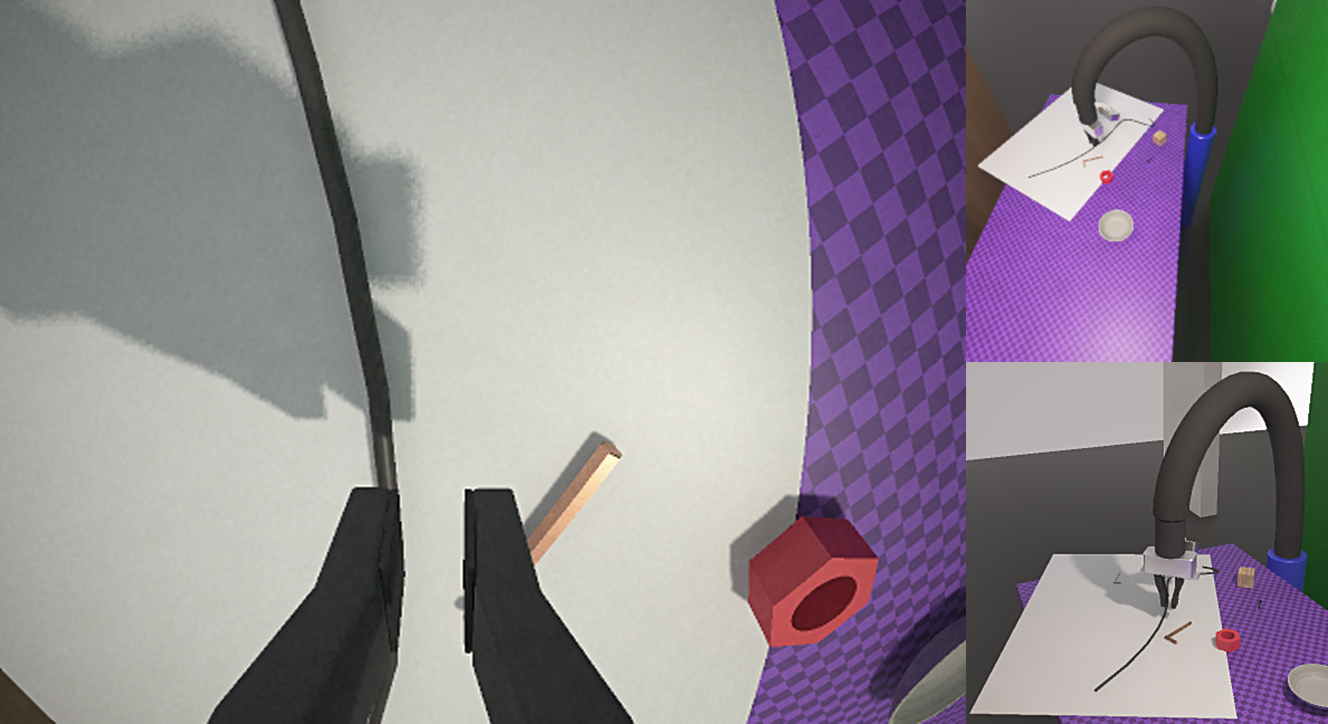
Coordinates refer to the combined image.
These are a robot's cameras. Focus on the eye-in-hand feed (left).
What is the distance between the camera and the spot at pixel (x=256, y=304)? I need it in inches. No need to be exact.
4 inches

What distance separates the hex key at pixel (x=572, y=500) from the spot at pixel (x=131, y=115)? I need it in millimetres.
139 millimetres

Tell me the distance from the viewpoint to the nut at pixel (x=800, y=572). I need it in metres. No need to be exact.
0.13 metres

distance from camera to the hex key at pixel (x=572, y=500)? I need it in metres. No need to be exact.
0.13 metres

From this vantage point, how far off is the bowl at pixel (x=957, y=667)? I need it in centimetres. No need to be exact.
19 centimetres

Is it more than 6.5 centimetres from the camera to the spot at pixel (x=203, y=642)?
yes

